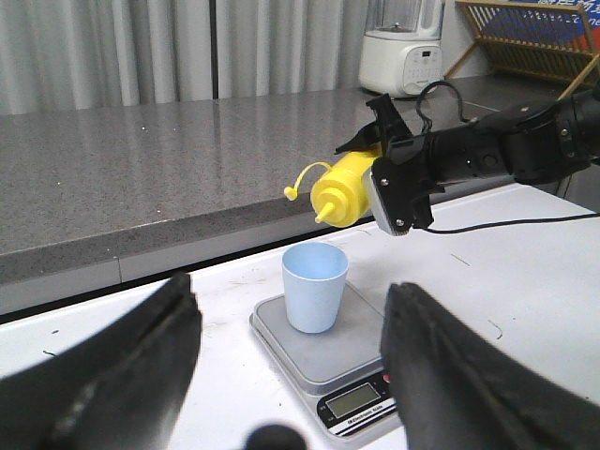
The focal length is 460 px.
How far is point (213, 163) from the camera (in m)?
0.83
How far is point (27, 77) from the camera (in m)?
1.04
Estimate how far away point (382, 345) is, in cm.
12.0
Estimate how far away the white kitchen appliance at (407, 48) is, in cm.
129.7
